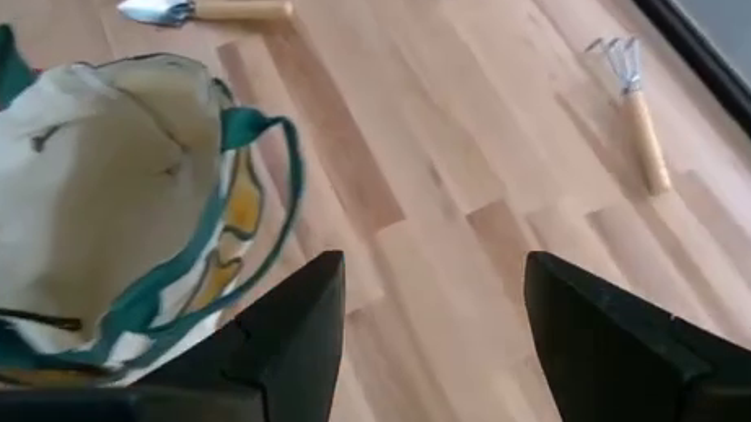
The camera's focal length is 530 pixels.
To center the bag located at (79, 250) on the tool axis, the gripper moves 24.0 cm left and 12.5 cm down.
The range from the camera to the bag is 37.9 cm.
